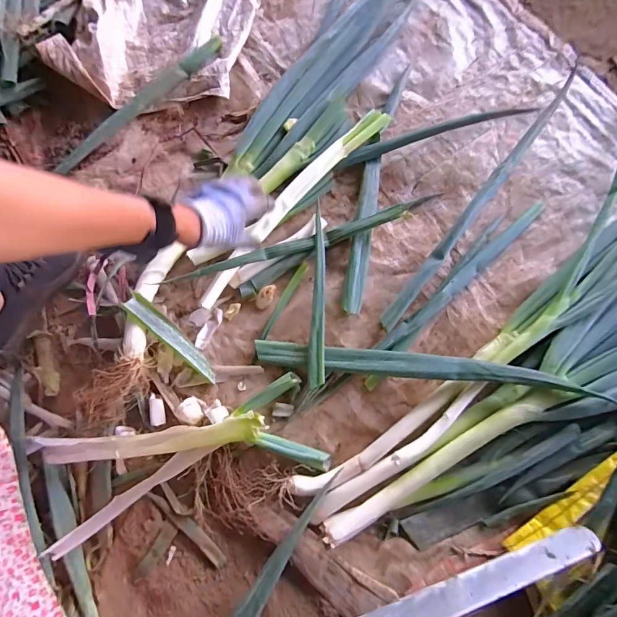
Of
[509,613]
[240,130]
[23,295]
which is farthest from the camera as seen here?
[240,130]

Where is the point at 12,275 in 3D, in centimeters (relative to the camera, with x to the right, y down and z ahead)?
(-40.2, -4.5, 51.1)

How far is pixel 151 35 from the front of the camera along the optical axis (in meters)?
0.722

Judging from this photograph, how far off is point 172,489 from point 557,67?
978 millimetres

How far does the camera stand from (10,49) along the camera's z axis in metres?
0.658

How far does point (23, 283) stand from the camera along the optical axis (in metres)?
0.527

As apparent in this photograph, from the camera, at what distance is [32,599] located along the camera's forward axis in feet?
1.505

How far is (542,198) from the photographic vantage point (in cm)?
64.3

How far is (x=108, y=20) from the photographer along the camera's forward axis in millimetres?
675

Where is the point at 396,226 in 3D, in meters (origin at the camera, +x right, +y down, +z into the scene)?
(0.145, -0.135, 0.621)

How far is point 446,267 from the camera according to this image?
0.603 metres

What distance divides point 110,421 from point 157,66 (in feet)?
2.091

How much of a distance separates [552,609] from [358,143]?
693mm

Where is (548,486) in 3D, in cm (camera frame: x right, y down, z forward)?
(32.6, 24.2, 51.1)

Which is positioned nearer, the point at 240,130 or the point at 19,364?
the point at 19,364

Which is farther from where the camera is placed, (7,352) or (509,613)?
(7,352)

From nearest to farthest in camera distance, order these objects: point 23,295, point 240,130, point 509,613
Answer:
point 509,613
point 23,295
point 240,130

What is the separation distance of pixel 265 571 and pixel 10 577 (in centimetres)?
30.8

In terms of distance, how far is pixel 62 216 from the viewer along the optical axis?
291 mm

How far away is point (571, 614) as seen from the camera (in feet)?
1.511

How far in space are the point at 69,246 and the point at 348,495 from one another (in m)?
0.437

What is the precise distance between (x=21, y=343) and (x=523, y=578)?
2.212 feet

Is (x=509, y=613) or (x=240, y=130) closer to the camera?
(x=509, y=613)
